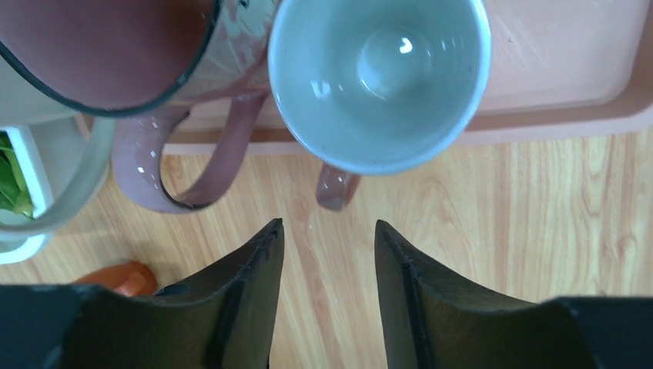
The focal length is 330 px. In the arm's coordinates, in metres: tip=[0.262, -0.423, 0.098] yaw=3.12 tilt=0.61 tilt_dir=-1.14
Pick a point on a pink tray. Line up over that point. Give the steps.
Pink tray: at (570, 88)
Going straight down, the gripper lands at: (366, 173)
Offset right in the picture ≈ 0.104 m
Offset up in the picture ≈ 0.061 m
Picture right, in the arm's axes = (cos(yaw), sin(yaw)) = (cos(3.12), sin(3.12)) = (-1.000, 0.022)
Picture up, in the arm's axes = (-sin(yaw), cos(yaw)) = (-0.022, -1.000)
Move = offset right × picture right + offset up × picture up = 0.104 × (-1.000, 0.022) + 0.061 × (-0.022, -1.000) = (-0.105, -0.059) m
Target = tip + move = (0.262, -0.423) + (-0.105, -0.059) = (0.157, -0.482) m
Distance to move = √((-0.105)² + (-0.059)²) = 0.120 m
Lined up before the move (within 0.02 m)? 0.120 ≥ 0.02, so no
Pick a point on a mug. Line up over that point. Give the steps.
Mug: at (380, 72)
Going straight down, the gripper lands at: (366, 173)
Offset right in the picture ≈ 0.011 m
Offset up in the picture ≈ 0.066 m
Picture right, in the arm's axes = (cos(yaw), sin(yaw)) = (cos(3.12), sin(3.12)) = (-1.000, 0.022)
Picture up, in the arm's axes = (-sin(yaw), cos(yaw)) = (-0.022, -1.000)
Move = offset right × picture right + offset up × picture up = 0.011 × (-1.000, 0.022) + 0.066 × (-0.022, -1.000) = (-0.012, -0.066) m
Target = tip + move = (0.262, -0.423) + (-0.012, -0.066) = (0.250, -0.489) m
Distance to move = √((-0.012)² + (-0.066)²) = 0.067 m
Lined up before the move (within 0.02 m)? 0.067 ≥ 0.02, so no
